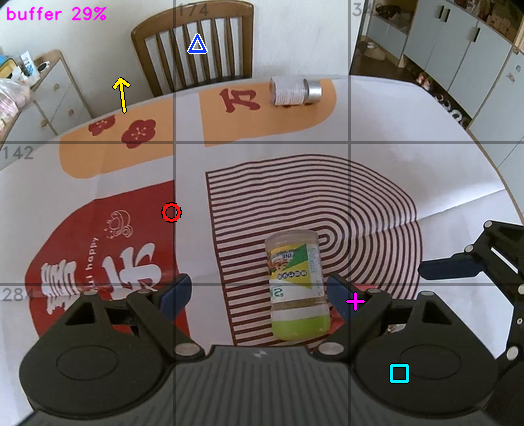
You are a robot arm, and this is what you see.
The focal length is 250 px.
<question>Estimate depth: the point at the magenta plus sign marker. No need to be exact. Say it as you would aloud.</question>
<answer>Eleven centimetres</answer>
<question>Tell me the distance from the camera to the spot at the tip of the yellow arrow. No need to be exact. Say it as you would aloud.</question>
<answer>Seventy-eight centimetres</answer>
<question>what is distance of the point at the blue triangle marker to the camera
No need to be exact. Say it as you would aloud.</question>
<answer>Seventy-six centimetres</answer>
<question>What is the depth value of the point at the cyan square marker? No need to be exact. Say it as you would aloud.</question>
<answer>Four centimetres</answer>
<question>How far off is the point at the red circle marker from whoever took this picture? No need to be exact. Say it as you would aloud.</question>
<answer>Twenty-four centimetres</answer>
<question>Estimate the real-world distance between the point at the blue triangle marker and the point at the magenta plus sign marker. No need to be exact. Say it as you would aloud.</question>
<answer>One hundred two centimetres</answer>
